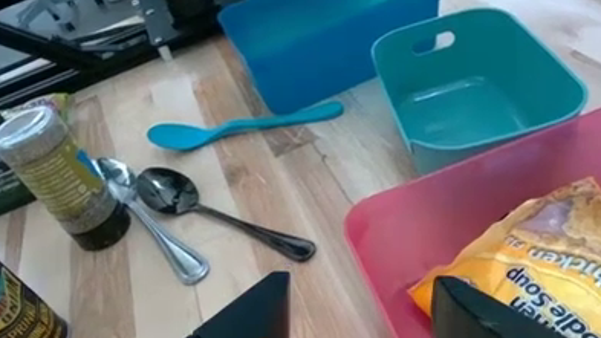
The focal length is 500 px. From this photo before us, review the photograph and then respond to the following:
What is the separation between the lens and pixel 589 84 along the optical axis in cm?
37.8

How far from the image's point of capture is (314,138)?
42.0cm

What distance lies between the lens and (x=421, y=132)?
385 mm

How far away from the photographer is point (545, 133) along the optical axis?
258 millimetres

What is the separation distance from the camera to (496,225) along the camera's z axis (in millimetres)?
265

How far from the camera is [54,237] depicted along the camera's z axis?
0.413 meters

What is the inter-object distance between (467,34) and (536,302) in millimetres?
246

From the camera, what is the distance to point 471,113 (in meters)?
0.384

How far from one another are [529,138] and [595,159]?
1.85 inches

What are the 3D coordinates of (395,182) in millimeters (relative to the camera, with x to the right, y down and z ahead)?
(68, 10, 353)

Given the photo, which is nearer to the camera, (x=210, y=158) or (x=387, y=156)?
(x=387, y=156)

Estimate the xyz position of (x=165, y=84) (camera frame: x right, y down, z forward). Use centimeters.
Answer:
(-15.0, -9.3, 57.3)

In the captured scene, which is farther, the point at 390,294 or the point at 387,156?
the point at 387,156

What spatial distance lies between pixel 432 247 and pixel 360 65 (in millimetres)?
221

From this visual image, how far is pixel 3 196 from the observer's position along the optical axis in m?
0.454

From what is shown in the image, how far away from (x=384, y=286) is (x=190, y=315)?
4.95 inches

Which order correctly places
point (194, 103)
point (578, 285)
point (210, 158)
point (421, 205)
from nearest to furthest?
point (578, 285) < point (421, 205) < point (210, 158) < point (194, 103)

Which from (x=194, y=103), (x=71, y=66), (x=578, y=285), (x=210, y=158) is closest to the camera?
(x=578, y=285)

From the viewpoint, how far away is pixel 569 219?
23.9cm

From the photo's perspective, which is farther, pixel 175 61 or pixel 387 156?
pixel 175 61

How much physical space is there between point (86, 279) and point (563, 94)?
0.348m

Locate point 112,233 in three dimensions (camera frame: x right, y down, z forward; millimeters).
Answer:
(-143, 50, 383)

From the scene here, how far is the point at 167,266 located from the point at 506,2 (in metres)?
0.415
